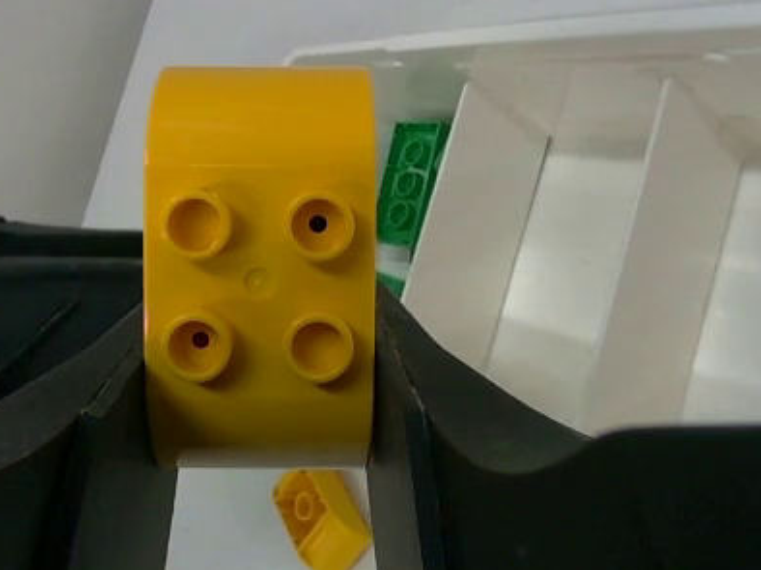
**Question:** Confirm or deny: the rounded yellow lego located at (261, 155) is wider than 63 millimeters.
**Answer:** No.

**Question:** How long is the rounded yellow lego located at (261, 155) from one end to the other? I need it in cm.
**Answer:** 5.9

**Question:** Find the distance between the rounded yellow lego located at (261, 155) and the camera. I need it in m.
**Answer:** 0.110

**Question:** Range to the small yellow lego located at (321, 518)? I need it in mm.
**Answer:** 364

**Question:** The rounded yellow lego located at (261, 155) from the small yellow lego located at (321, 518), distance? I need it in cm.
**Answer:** 30.1

